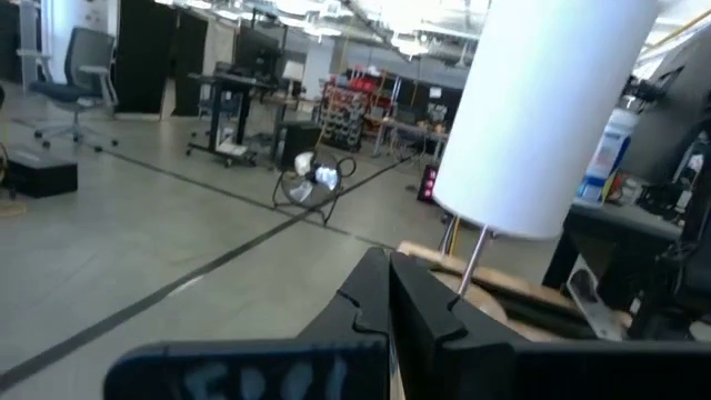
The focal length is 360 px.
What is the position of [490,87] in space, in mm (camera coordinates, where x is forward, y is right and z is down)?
(367, 135, -119)

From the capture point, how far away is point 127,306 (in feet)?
5.172

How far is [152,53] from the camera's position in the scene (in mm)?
3800

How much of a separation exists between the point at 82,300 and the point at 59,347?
0.277 m

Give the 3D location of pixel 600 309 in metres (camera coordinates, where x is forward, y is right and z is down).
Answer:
(0.590, 0.400, 0.175)

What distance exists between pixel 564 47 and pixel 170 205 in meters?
2.774

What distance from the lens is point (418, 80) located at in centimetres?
484.8

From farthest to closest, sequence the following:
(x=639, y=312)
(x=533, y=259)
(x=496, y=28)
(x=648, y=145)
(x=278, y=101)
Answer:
(x=278, y=101)
(x=533, y=259)
(x=648, y=145)
(x=639, y=312)
(x=496, y=28)

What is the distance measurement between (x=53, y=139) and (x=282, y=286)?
9.583ft

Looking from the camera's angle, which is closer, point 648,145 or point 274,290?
point 648,145

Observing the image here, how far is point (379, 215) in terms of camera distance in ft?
11.344

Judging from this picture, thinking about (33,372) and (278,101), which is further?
(278,101)

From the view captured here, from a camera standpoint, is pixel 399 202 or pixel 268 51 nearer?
pixel 268 51

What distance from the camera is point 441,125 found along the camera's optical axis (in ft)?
16.046

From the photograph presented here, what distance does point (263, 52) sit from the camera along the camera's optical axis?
349.9 cm

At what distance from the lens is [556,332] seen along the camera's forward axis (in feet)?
1.716

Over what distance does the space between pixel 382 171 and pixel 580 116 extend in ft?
15.751

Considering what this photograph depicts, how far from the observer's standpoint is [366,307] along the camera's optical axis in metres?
0.069

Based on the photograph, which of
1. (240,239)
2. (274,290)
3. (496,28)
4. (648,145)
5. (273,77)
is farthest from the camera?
(273,77)

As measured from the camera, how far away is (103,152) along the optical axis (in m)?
3.306

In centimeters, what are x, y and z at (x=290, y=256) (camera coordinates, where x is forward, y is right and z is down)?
(232.9, -44.0, 34.0)

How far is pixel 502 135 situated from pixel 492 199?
0.067m
